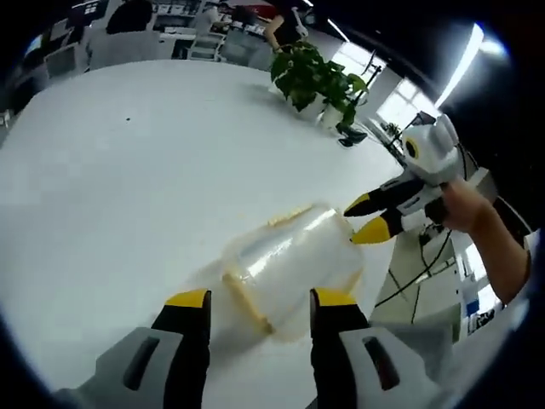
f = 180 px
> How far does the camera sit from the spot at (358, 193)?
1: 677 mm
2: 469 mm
2
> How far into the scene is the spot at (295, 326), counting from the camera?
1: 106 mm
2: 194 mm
2
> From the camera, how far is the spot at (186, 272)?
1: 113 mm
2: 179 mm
2
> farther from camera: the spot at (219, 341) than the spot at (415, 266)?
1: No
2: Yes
1
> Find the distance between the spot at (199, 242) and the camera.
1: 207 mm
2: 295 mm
1
